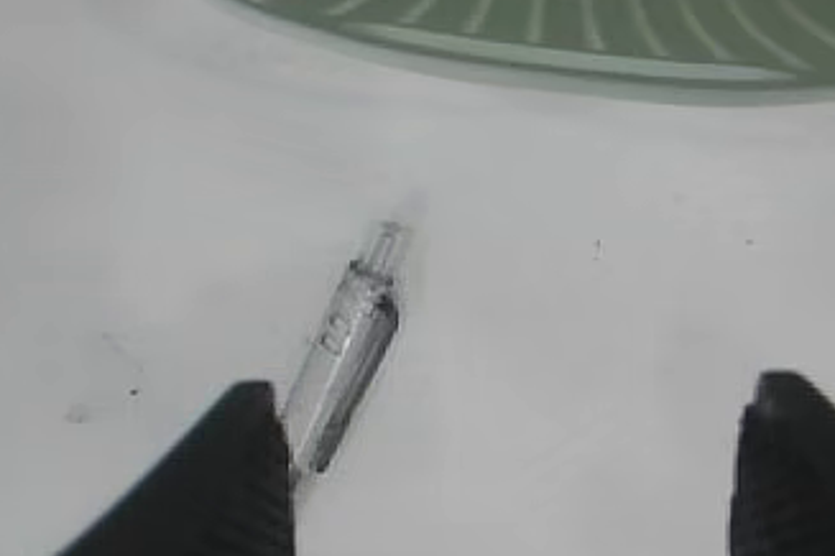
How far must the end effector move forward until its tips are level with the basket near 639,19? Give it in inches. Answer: 4.8 in
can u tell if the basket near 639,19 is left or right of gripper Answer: Right
